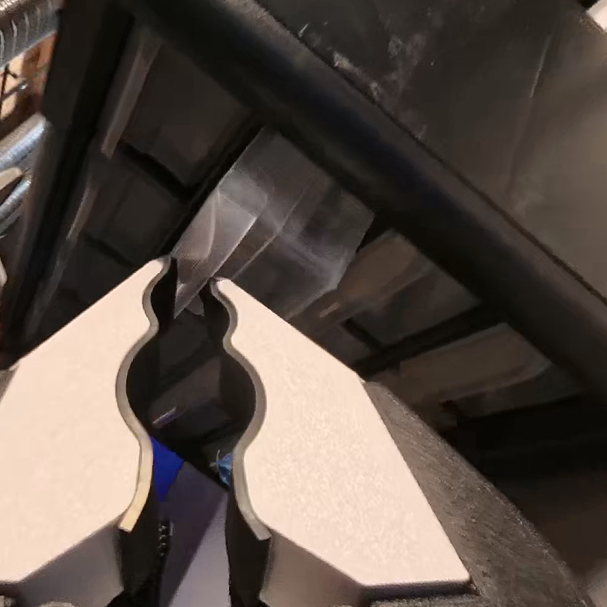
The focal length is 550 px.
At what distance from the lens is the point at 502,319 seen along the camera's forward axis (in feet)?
0.544

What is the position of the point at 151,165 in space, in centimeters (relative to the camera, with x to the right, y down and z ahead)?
(-5.4, -4.8, 18.6)

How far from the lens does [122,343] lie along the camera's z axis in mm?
98

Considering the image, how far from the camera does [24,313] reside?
299mm

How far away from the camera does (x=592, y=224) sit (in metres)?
0.181

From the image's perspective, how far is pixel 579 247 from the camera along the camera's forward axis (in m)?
0.171

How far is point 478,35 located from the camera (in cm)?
19.1

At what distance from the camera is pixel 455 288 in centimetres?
18.0

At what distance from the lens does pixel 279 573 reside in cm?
7.0

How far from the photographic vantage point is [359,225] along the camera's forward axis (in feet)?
0.538
